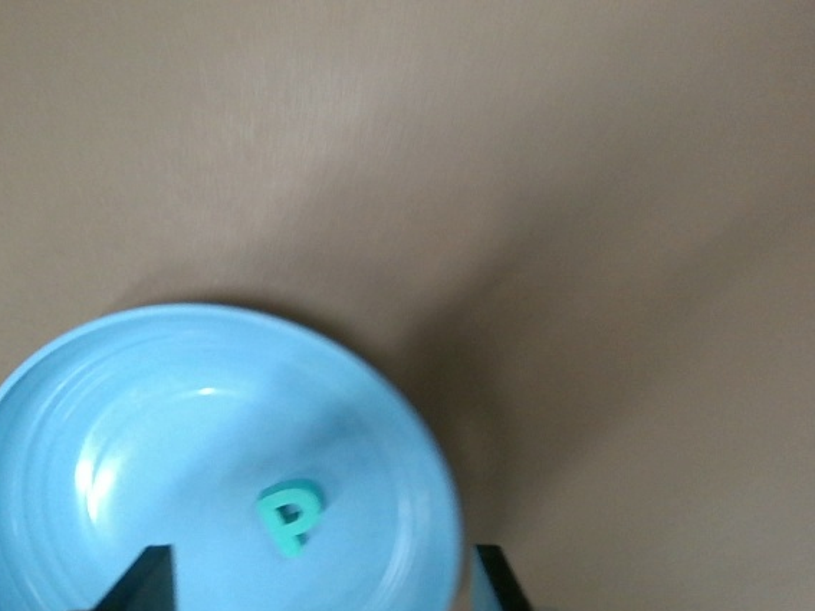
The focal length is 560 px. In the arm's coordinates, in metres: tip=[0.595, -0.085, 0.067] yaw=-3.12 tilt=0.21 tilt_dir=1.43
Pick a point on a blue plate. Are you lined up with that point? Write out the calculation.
Blue plate: pixel (216, 432)
Where the gripper would land: (338, 458)
Gap right in the picture ≈ -0.050 m
Gap up in the picture ≈ 0.011 m
Picture right, in the arm's axes = (cos(yaw), sin(yaw)) = (cos(-3.12), sin(-3.12)) = (-1.000, -0.022)
Picture up, in the arm's axes = (-sin(yaw), cos(yaw)) = (0.022, -1.000)
Move = gap right × picture right + gap up × picture up = -0.050 × (-1.000, -0.022) + 0.011 × (0.022, -1.000) = (0.050, -0.010) m
New position = tip + move = (0.595, -0.085) + (0.050, -0.010) = (0.645, -0.095) m
Distance to move = √(0.050² + (-0.010)²) = 0.051 m
Lined up (within 0.02 m)? 0.051 ≥ 0.02, so no
